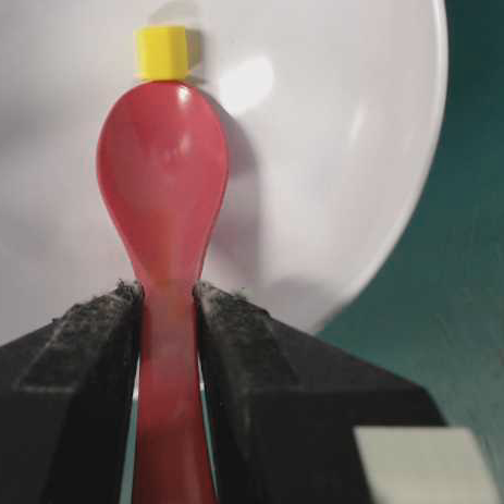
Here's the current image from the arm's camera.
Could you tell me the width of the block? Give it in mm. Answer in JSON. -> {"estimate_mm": 14}
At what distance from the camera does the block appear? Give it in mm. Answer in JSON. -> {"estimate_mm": 206}
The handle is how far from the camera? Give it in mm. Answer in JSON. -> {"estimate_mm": 153}
